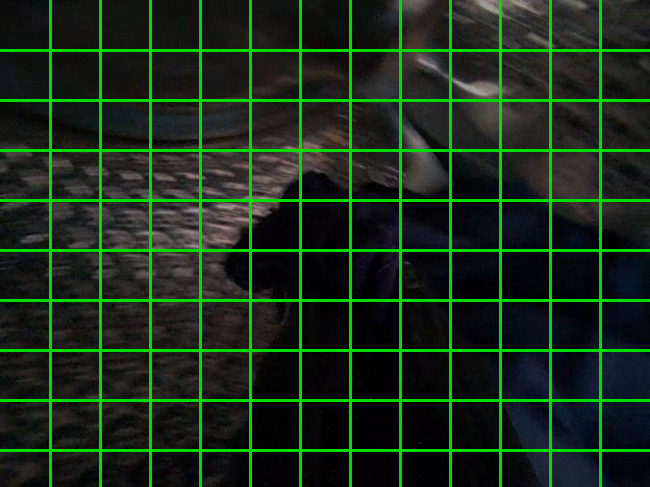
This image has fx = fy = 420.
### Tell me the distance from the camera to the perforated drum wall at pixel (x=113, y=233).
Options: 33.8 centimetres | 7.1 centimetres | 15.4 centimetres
33.8 centimetres

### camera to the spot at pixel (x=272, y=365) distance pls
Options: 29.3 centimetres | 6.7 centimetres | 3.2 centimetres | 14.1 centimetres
6.7 centimetres

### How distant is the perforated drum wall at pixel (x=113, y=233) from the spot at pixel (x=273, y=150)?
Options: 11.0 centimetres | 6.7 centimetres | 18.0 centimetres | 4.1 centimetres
18.0 centimetres

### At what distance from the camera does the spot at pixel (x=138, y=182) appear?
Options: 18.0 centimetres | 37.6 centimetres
37.6 centimetres

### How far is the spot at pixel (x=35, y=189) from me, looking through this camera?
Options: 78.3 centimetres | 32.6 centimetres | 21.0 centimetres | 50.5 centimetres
32.6 centimetres

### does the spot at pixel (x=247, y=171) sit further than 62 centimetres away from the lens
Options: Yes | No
No

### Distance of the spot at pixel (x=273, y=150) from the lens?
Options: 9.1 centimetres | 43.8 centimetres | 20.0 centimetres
43.8 centimetres

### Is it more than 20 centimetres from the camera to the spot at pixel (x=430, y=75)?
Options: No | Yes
Yes

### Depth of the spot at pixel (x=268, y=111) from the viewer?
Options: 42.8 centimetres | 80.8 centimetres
42.8 centimetres

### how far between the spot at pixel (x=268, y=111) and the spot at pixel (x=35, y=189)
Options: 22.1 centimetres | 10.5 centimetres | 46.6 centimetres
22.1 centimetres

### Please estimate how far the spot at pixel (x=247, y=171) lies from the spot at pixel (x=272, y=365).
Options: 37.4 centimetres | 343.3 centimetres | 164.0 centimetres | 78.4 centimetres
37.4 centimetres

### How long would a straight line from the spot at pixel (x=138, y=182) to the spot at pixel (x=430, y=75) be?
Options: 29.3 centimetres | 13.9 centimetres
29.3 centimetres

